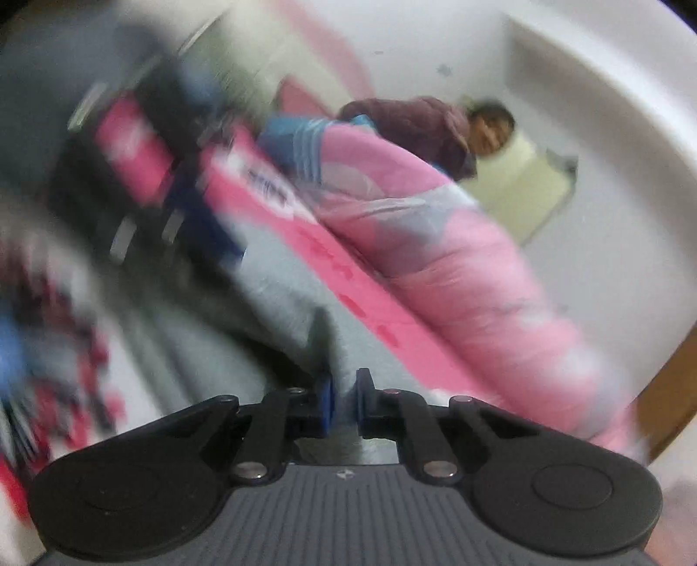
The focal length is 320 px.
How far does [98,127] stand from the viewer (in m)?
0.077

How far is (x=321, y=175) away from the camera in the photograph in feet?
2.317

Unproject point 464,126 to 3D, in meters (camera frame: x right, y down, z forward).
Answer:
(0.353, -0.520, 0.823)

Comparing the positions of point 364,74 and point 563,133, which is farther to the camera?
point 563,133

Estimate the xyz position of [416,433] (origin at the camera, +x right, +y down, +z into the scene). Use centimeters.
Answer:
(1.8, 3.3, 7.5)

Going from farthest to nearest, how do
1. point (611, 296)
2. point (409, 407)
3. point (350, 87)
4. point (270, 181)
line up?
point (611, 296) > point (350, 87) > point (270, 181) > point (409, 407)

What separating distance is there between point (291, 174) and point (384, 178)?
0.802 ft

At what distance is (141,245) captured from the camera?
9.9 cm

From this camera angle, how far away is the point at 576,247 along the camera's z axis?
6.713 ft

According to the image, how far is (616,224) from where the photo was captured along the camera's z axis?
187.2 centimetres

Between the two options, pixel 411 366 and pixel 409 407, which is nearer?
pixel 409 407

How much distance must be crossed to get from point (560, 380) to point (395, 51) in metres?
1.604

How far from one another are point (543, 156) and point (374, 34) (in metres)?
1.439

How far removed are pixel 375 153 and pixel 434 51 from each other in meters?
1.395

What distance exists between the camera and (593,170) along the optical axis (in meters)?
1.910

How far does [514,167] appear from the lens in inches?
74.47

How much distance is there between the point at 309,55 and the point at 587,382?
4.653 ft

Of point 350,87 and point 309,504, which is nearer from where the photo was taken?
point 309,504

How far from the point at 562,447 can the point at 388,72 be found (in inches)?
69.84

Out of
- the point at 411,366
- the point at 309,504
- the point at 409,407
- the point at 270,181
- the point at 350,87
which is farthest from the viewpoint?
the point at 350,87

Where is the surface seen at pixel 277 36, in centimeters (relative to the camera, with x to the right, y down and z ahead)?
(-24.5, -94.7, 85.7)

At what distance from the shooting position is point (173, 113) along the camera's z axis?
0.380ft

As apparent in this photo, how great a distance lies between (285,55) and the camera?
37.00 inches
